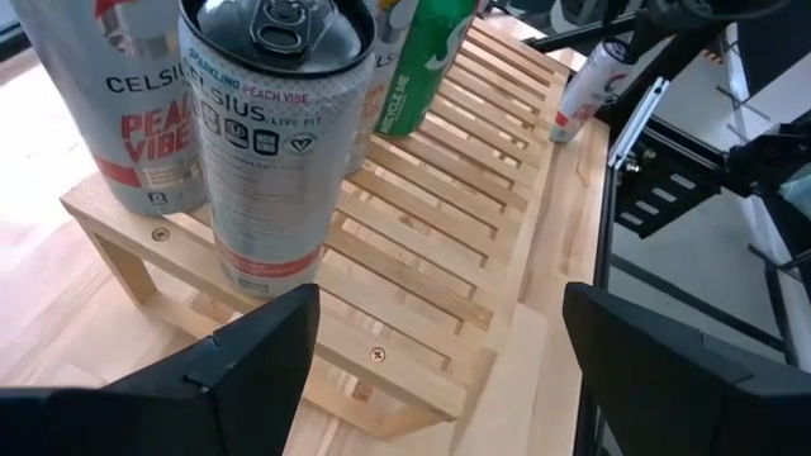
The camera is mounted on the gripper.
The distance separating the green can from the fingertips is 8 in.
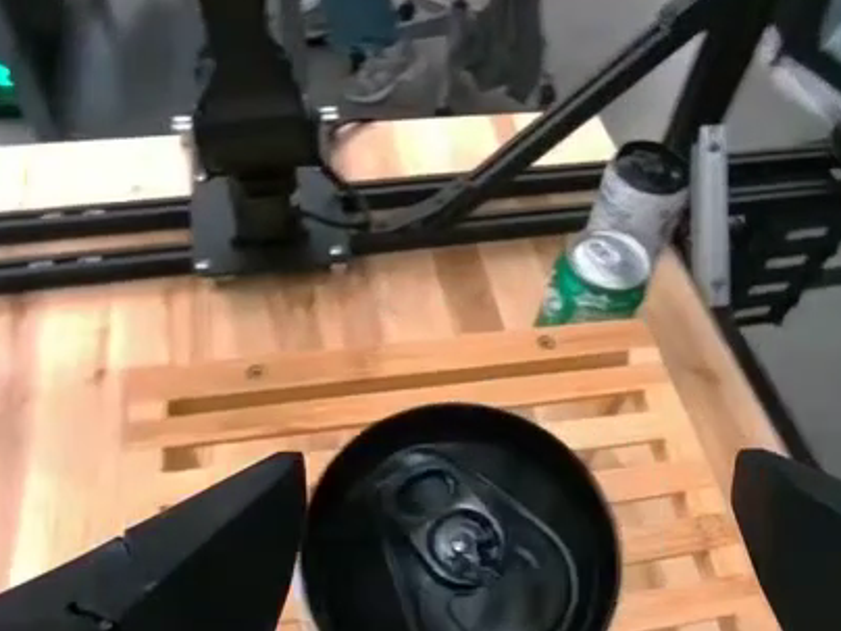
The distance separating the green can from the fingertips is 14 in.
